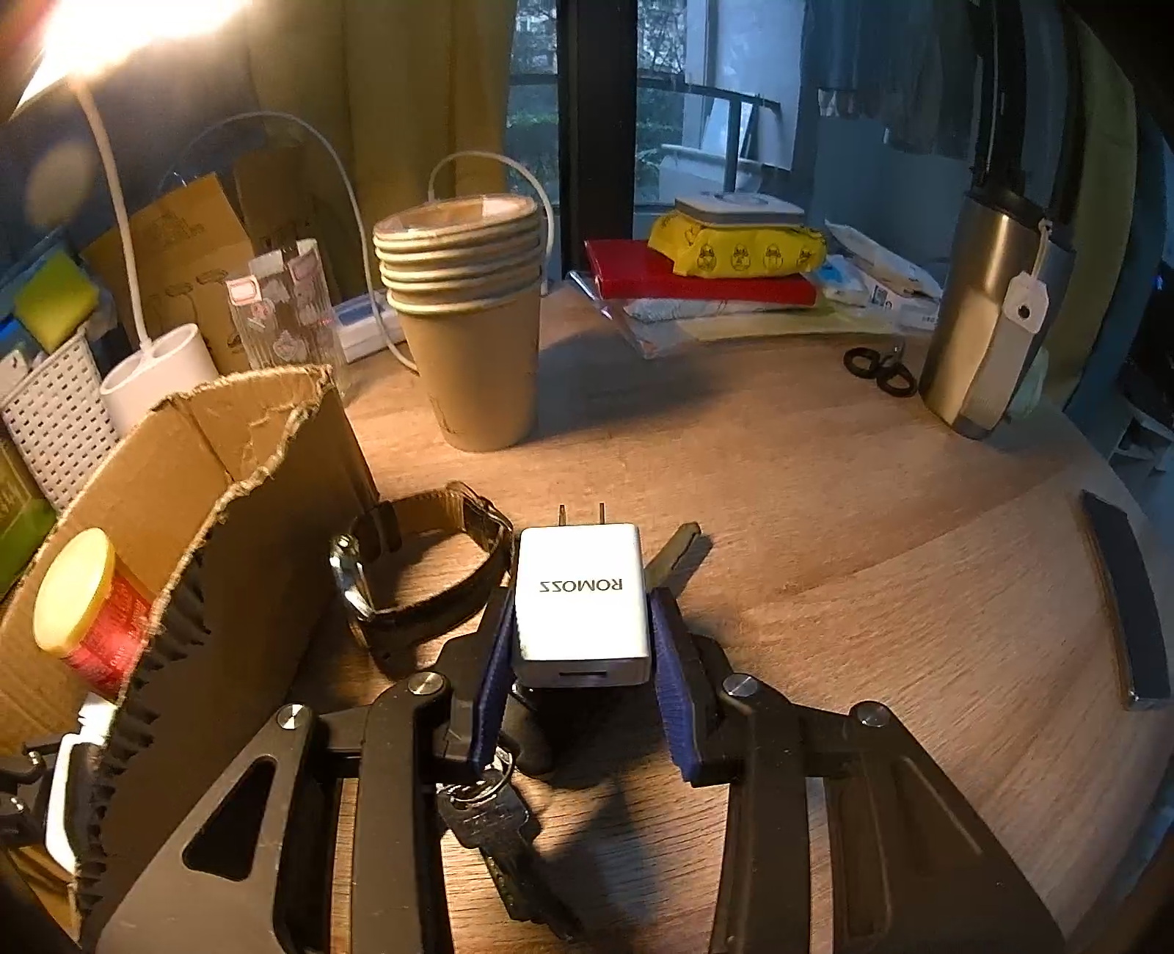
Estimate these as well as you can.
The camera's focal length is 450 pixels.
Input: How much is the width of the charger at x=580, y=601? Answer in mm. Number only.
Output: 33
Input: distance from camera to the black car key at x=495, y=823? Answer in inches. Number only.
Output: 3.9
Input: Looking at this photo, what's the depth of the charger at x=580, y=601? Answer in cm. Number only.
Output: 11.0
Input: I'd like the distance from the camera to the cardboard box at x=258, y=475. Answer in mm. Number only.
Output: 109
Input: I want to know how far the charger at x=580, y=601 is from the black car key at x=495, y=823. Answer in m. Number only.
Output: 0.071
